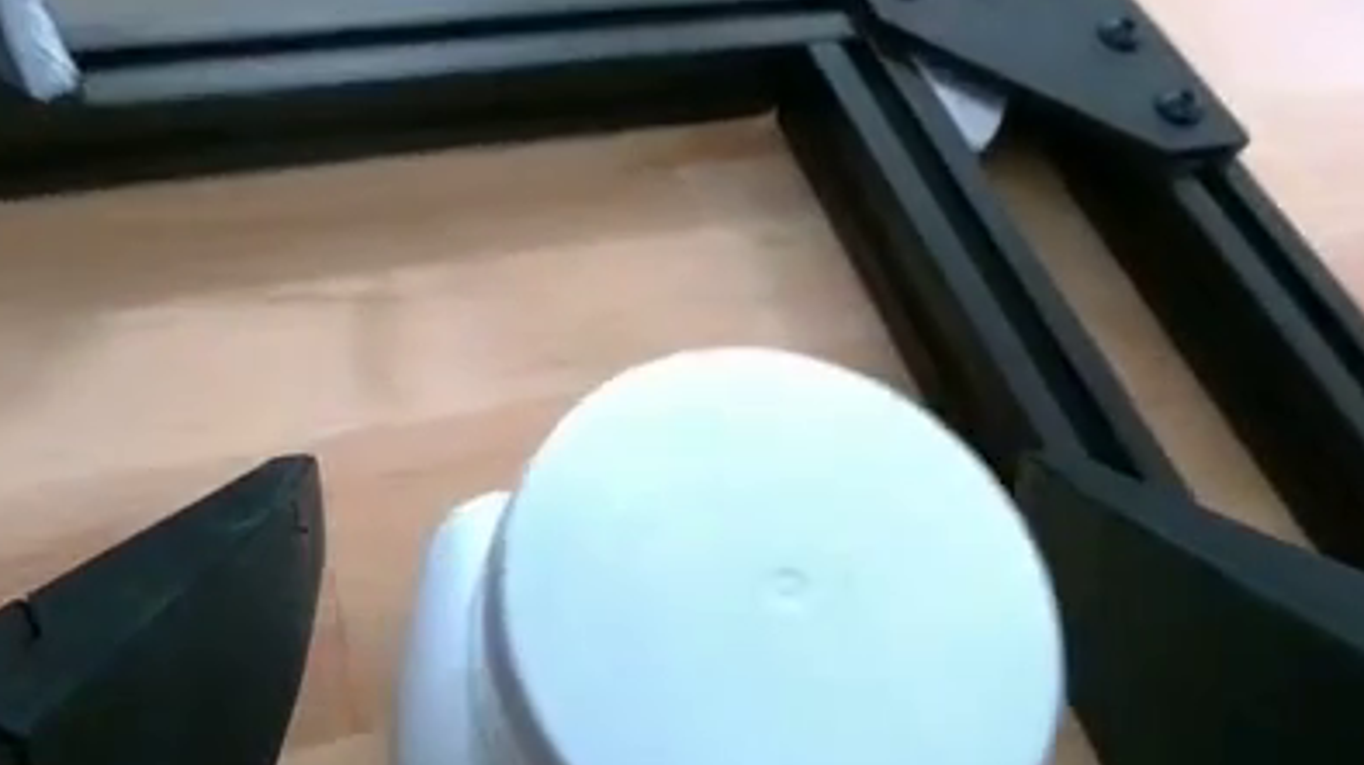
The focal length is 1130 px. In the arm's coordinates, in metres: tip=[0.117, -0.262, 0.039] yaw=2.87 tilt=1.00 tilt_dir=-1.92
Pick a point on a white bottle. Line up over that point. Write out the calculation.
White bottle: pixel (732, 635)
Spot straight below the gripper: (690, 496)
Error right in the picture ≈ -0.004 m
Error up in the picture ≈ -0.025 m
Picture right, in the arm's axes = (cos(yaw), sin(yaw)) = (cos(2.87), sin(2.87)) = (-0.963, 0.268)
Picture up, in the arm's axes = (-sin(yaw), cos(yaw)) = (-0.268, -0.963)
Move = error right × picture right + error up × picture up = -0.004 × (-0.963, 0.268) + (-0.025) × (-0.268, -0.963) = (0.011, 0.023) m
New position = tip + move = (0.117, -0.262) + (0.011, 0.023) = (0.128, -0.239) m
Distance to move = √(0.011² + 0.023²) = 0.025 m
Lined up to begin with (within 0.02 m)? 0.025 ≥ 0.02, so no
